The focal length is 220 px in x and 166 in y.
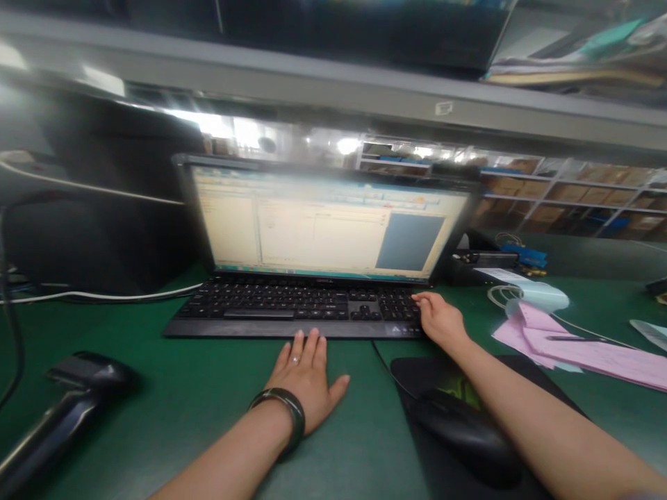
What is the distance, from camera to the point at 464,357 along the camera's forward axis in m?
0.300

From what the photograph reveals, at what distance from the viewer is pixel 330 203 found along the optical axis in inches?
13.58

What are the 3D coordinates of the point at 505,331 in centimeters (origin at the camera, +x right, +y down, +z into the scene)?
(34.9, 21.8, 42.0)

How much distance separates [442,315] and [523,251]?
0.525 m

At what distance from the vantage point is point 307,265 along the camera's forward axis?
1.381ft

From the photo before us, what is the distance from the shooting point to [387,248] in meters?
0.468

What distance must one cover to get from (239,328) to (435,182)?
0.435 metres

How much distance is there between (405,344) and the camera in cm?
37.0

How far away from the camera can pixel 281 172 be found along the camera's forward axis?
322 mm

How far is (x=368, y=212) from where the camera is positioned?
352mm

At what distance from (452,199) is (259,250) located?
342mm

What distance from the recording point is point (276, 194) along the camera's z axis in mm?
341

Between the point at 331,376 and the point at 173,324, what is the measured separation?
0.275 m

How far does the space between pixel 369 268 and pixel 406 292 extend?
0.127 meters

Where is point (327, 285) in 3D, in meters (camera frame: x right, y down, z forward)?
(-0.011, 0.099, 0.465)

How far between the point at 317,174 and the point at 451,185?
20.2cm

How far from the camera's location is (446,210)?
344mm

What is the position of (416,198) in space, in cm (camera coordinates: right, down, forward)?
(13.0, -10.6, 33.4)
